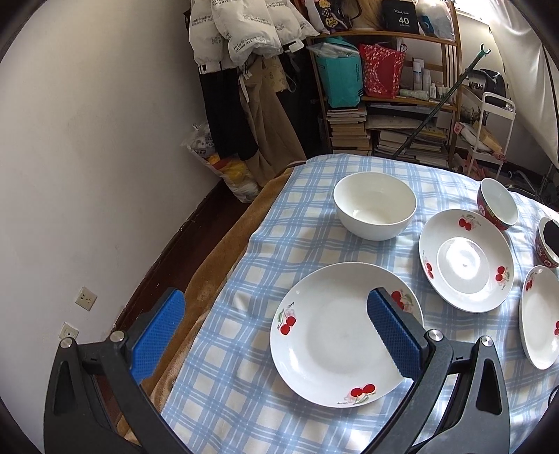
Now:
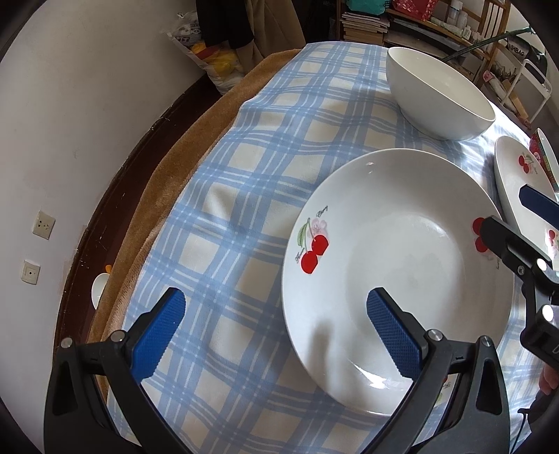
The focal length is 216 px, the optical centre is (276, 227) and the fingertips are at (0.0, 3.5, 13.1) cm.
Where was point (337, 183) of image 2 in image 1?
[299, 289]
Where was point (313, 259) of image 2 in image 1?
[287, 328]
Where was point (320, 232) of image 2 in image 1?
[291, 315]
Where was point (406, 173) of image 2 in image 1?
[340, 277]
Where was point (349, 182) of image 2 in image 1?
[306, 287]
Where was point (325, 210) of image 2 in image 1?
[292, 304]
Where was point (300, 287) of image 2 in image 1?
[280, 341]
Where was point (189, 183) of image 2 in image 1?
[223, 290]
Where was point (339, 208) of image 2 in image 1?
[301, 302]
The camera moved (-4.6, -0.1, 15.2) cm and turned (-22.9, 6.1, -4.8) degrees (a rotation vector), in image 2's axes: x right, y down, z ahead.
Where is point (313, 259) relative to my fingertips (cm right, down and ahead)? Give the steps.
In image 1: (287, 328)
Lens distortion: small
Corrected for the turn = (287, 328) rotated by (22.9, -6.1, 4.8) degrees = (259, 235)
Disparity in x = 259 − 313 = -54 px
Pixels from centre = 259 − 276 = -17 px
Depth = (focal length × move right − pixels from centre × move ahead) ÷ disparity = (216 × (-4.6) − (-17) × 15.2) ÷ (-54) = (-993.6 − (-258.4)) ÷ (-54) = -735.2 ÷ (-54) = 13.6 cm
Right of the camera = (x − centre x) × depth ÷ focal length = (313 − 276) × 13.6 ÷ 216 = 2.3 cm
Down from the camera = (y − centre y) × depth ÷ focal length = (259 − 227) × 13.6 ÷ 216 = 2.0 cm
From the fingertips = (right, down, depth) − fingertips = (2.3, 2.0, 13.6) − (0.0, 3.5, 13.1) = (2.3, -1.5, 0.5) cm
Between the fingers? maybe
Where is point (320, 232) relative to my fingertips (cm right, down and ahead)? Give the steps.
In image 1: (291, 315)
Lens distortion: small
Corrected for the turn = (291, 315) rotated by (22.9, -6.1, 4.8) degrees = (264, 224)
Disparity in x = 264 − 320 = -56 px
Pixels from centre = 264 − 276 = -12 px
Depth = (focal length × move right − pixels from centre × move ahead) ÷ disparity = (216 × (-4.6) − (-12) × 15.2) ÷ (-56) = (-993.6 − (-182.4)) ÷ (-56) = -811.2 ÷ (-56) = 14.5 cm
Right of the camera = (x − centre x) × depth ÷ focal length = (320 − 276) × 14.5 ÷ 216 = 3.0 cm
Down from the camera = (y − centre y) × depth ÷ focal length = (232 − 227) × 14.5 ÷ 216 = 0.3 cm
From the fingertips = (right, down, depth) − fingertips = (3.0, 0.3, 14.5) − (0.0, 3.5, 13.1) = (3.0, -3.2, 1.4) cm
Between the fingers? no
